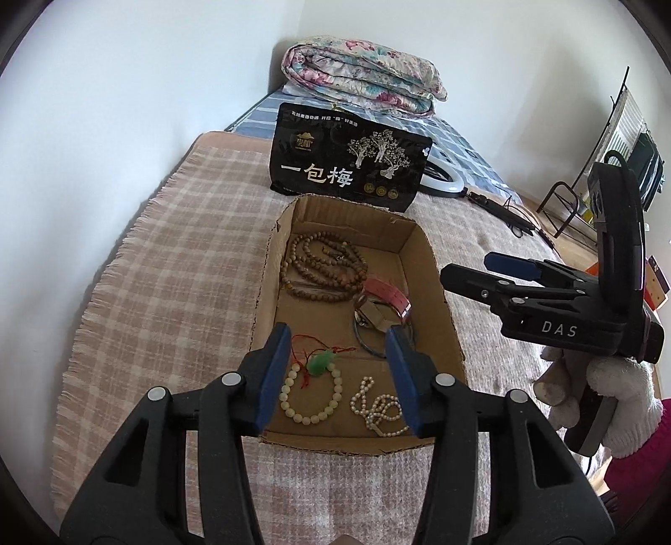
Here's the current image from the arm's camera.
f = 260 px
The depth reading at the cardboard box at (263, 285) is twenty-one centimetres.
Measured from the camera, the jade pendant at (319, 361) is twenty-two centimetres away.
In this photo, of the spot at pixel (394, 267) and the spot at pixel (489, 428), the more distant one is the spot at pixel (394, 267).
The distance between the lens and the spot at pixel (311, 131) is thirty-four centimetres.
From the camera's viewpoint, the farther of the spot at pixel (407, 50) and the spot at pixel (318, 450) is the spot at pixel (407, 50).
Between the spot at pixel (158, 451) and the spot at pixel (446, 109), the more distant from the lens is the spot at pixel (446, 109).
